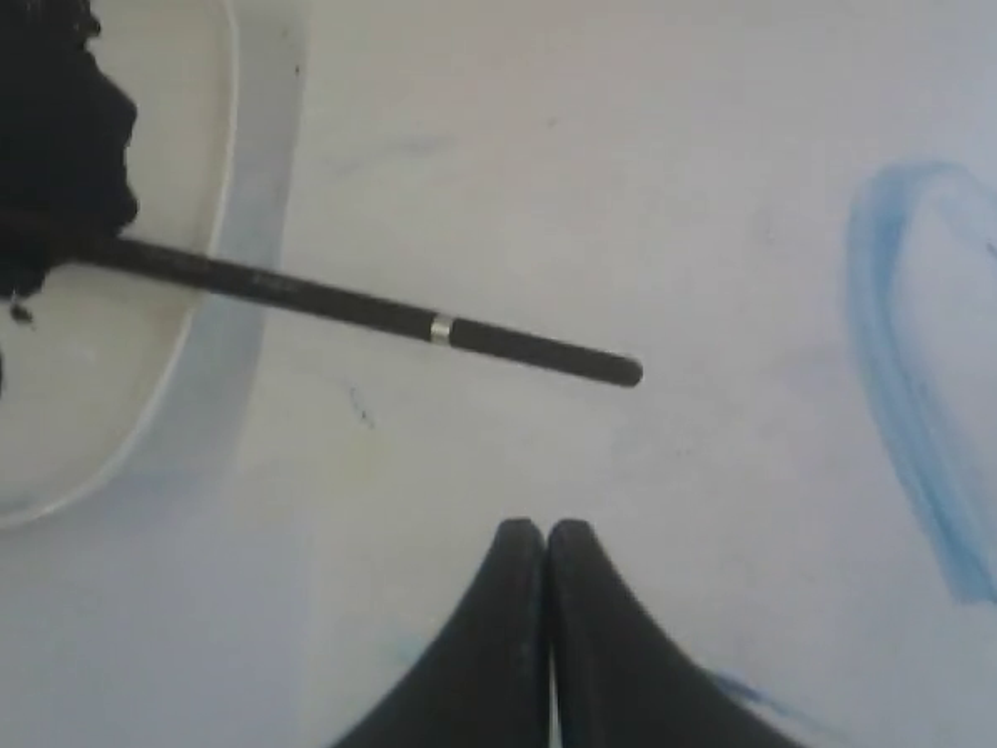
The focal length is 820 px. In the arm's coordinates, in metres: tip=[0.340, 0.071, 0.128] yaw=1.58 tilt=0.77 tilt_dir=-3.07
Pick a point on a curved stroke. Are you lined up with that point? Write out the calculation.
Curved stroke: pixel (899, 418)
Where the gripper would land, going straight down: (551, 659)
Gap right in the image ≈ 0.109 m
Gap up in the image ≈ 0.073 m
Image right, in the arm's axes = (cos(yaw), sin(yaw)) = (cos(1.58), sin(1.58)) = (-0.009, 1.000)
Image up, in the arm's axes = (-sin(yaw), cos(yaw)) = (-1.000, -0.009)
Move = gap right × image right + gap up × image up = 0.109 × (-0.009, 1.000) + 0.073 × (-1.000, -0.009) = (-0.074, 0.108) m
Target = tip + move = (0.340, 0.071) + (-0.074, 0.108) = (0.266, 0.179) m
Length of the move = √((-0.074)² + 0.108²) = 0.131 m
Lined up (within 0.02 m)? 0.131 ≥ 0.02, so no
